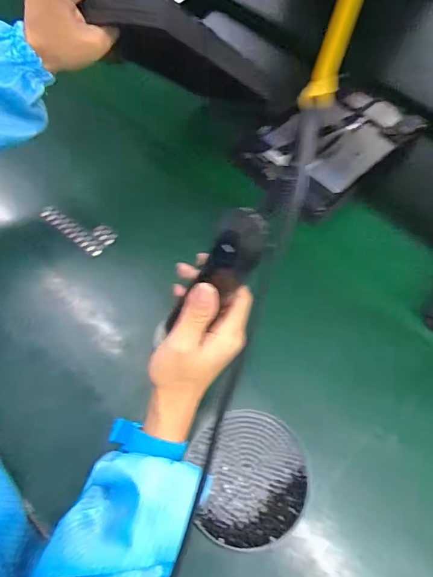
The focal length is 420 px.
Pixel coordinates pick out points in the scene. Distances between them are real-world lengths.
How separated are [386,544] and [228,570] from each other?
155 millimetres

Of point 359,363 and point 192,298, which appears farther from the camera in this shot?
point 359,363

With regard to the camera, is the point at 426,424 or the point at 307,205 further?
the point at 307,205

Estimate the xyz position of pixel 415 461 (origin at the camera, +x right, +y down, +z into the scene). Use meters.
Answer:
(0.200, 0.174, 0.418)

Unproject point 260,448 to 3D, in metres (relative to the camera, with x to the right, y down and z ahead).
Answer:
(0.042, 0.151, 0.393)

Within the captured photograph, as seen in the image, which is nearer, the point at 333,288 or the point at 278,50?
the point at 333,288

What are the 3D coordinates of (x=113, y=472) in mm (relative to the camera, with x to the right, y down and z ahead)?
(-78, 140, 316)

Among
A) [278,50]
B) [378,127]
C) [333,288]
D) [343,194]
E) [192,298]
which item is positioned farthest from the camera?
[278,50]

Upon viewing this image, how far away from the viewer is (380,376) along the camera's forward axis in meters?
0.444

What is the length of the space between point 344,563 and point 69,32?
545mm

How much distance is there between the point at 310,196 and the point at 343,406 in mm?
249

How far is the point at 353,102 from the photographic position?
0.597 meters

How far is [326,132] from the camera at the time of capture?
1.860 feet

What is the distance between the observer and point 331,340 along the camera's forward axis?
1.488ft

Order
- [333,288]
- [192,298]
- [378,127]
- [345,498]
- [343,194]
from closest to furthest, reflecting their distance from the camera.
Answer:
1. [192,298]
2. [345,498]
3. [333,288]
4. [343,194]
5. [378,127]

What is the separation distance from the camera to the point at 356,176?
1.754 feet

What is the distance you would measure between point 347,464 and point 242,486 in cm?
11.9

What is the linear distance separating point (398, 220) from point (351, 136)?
0.140 m

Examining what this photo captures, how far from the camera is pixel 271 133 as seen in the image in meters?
0.555

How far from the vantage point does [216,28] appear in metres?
0.725

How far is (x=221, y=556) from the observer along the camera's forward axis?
36.3 centimetres

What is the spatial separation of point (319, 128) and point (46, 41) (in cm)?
35.2

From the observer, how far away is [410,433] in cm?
42.6
